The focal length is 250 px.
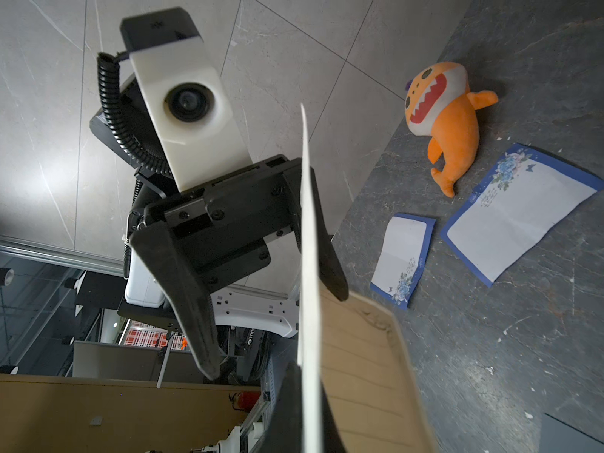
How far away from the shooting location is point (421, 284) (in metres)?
0.464

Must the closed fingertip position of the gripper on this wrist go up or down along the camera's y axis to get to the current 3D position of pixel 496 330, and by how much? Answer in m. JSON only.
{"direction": "down", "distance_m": 0.082}

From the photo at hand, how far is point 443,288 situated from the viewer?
0.424 metres

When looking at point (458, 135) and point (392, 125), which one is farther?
point (392, 125)

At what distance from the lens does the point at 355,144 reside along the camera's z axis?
2.338 ft

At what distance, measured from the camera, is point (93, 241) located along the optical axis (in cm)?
70.5

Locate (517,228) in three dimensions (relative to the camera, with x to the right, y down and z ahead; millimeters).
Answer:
(298, 2, 345)

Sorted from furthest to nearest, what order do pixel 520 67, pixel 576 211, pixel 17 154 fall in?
1. pixel 17 154
2. pixel 520 67
3. pixel 576 211

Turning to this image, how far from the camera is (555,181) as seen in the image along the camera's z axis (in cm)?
31.8

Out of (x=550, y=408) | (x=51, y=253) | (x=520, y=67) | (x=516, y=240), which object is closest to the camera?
(x=550, y=408)

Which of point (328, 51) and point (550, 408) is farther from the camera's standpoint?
point (328, 51)

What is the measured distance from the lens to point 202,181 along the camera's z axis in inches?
5.90

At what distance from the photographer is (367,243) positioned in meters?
0.632

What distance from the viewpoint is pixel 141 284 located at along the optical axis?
34.8 cm

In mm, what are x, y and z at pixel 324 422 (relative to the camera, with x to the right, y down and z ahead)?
(6, 47, 65)

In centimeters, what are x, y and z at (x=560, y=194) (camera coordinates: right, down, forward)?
(32.1, -3.7, 31.0)

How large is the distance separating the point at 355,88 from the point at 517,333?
1.866 ft

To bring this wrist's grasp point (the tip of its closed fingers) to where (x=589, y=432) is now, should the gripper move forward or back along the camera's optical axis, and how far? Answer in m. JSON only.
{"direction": "forward", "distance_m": 0.153}

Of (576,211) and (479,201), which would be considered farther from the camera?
(479,201)

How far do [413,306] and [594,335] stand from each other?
0.233 meters

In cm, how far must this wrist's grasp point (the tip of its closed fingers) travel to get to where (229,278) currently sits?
10.6

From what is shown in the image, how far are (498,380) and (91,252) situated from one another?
94.2 centimetres

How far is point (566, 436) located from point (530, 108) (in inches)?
15.26

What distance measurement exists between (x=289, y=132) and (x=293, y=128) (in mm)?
14

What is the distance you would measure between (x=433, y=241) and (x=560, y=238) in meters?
0.176

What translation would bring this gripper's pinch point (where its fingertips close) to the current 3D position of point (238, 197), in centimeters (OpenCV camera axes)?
(-4.0, -6.6, 5.4)

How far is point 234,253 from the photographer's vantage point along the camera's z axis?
17.9 centimetres
